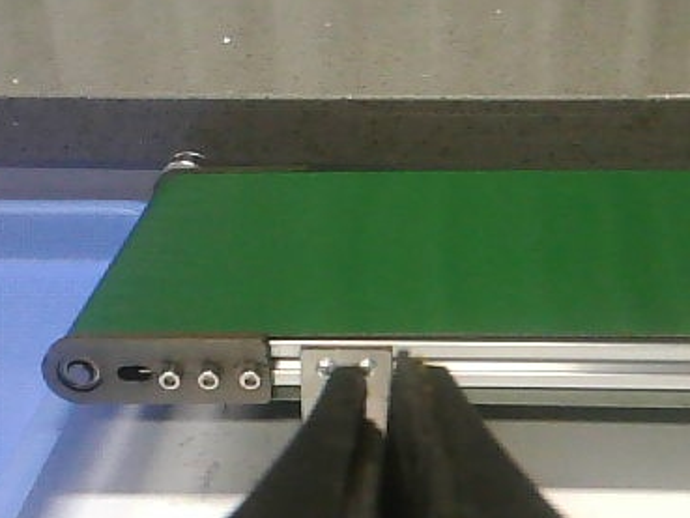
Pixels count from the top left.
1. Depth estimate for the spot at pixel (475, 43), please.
58.6 centimetres
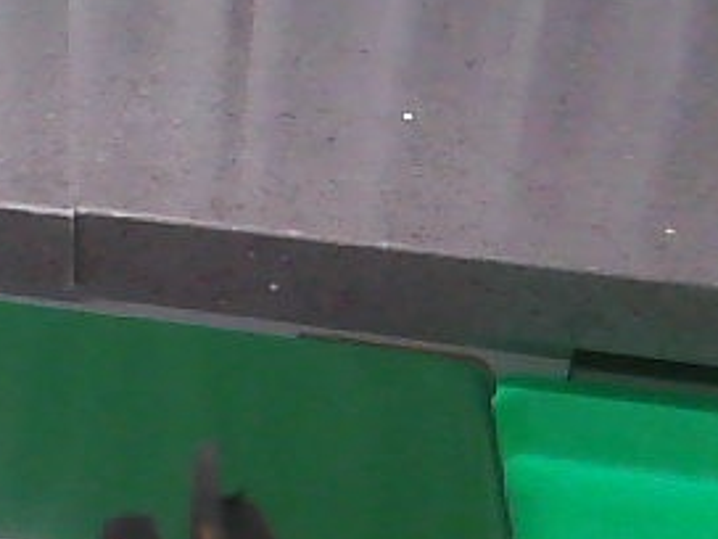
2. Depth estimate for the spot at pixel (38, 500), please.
41.7 centimetres
